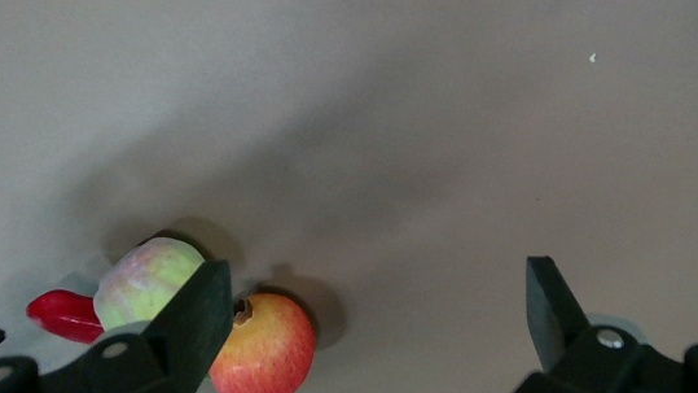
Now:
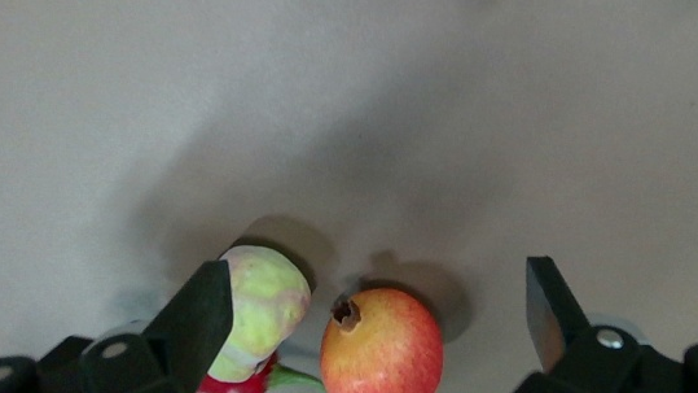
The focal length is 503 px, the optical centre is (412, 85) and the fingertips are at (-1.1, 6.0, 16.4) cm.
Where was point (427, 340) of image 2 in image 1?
[302, 343]
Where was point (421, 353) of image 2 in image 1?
[294, 352]
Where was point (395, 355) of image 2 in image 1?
[273, 350]
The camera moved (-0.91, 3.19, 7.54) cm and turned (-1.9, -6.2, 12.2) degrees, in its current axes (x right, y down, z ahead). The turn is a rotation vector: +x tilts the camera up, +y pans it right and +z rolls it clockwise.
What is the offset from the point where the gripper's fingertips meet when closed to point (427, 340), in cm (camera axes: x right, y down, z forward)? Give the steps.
Match in image 1: (302, 343)
Lens distortion: small, but there's too little parallax to triangulate reliably
Depth ≈ 29.9 cm
Right of the camera = (x - centre x) × depth / focal length = (427 - 412) × 29.9 / 503 = 0.9 cm
Down from the camera = (y - centre y) × depth / focal length = (340 - 85) × 29.9 / 503 = 15.2 cm
Offset = (right, down, depth) - fingertips = (0.9, 15.2, 29.9) - (-1.1, 6.0, 16.4) = (2.0, 9.2, 13.5) cm
If I closed now, would that point be between the fingertips? no
